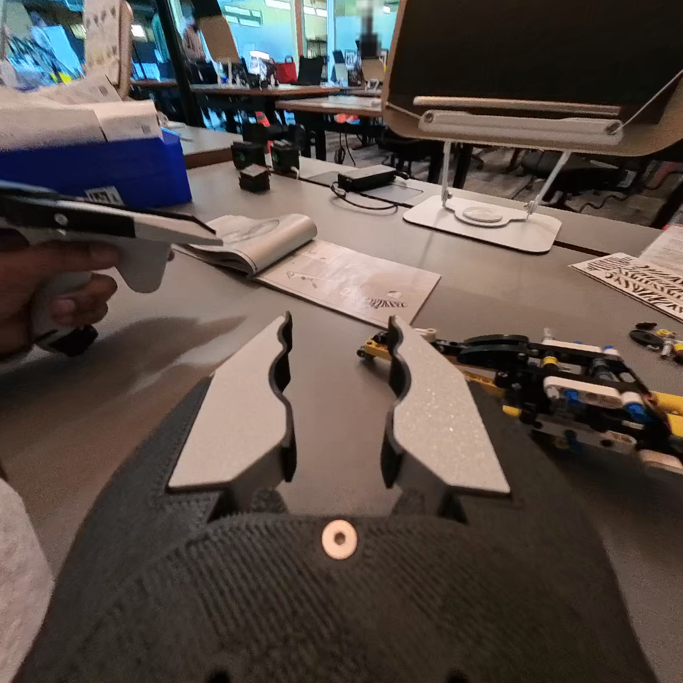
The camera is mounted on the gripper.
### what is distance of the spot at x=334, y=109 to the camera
69.1in

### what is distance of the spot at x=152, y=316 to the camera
11.4in

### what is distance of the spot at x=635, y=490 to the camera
6.7in

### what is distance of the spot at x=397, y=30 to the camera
13.9in

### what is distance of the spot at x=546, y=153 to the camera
74.9in

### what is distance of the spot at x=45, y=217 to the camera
6.8in

